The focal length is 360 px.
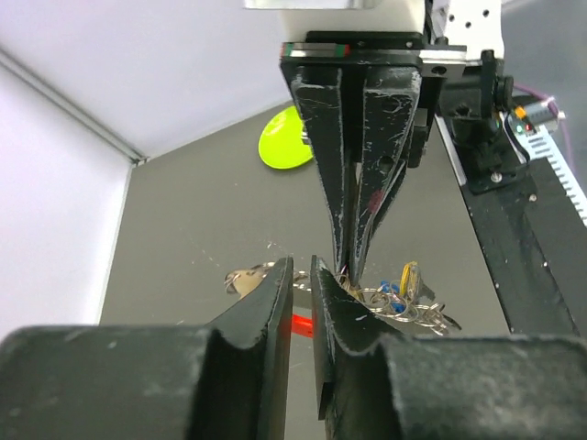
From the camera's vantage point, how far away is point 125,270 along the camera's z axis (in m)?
0.749

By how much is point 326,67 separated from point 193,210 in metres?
0.637

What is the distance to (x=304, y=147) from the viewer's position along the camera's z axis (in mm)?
677

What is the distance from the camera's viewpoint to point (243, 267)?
2.026 ft

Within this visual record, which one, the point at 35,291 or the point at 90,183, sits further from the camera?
the point at 90,183

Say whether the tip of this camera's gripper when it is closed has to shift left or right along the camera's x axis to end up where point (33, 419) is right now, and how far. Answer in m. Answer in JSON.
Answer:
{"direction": "left", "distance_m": 0.023}

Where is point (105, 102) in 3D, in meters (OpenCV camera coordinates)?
(-0.438, -0.270, 0.810)

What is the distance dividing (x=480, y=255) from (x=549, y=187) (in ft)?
0.406

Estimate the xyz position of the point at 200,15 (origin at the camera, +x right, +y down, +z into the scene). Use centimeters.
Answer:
(-17.9, -37.7, 65.1)

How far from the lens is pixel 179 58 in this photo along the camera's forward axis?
72.3 centimetres

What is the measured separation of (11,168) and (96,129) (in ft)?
0.753

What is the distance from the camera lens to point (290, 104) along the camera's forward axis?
0.764 meters

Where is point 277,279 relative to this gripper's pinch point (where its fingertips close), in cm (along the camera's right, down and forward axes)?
(-0.8, 0.0, -3.3)

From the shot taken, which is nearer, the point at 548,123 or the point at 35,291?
the point at 548,123

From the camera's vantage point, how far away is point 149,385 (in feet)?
0.102

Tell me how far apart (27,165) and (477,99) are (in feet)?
2.624

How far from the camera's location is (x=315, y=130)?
0.168 m

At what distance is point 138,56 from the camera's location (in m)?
0.715

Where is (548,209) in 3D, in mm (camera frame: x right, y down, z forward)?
(313, -14, 444)

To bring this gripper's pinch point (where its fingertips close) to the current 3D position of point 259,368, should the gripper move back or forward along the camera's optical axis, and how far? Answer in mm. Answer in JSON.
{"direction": "back", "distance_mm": 93}

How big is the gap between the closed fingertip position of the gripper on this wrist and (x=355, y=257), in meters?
0.060

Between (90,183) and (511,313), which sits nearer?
(511,313)

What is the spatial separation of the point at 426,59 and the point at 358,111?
35mm

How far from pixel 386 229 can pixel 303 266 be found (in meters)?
0.141

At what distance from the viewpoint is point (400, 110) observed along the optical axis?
14.7cm

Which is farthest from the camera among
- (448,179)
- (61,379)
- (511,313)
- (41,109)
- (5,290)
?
(41,109)

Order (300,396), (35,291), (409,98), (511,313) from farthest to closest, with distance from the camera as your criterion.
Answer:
(35,291)
(300,396)
(511,313)
(409,98)
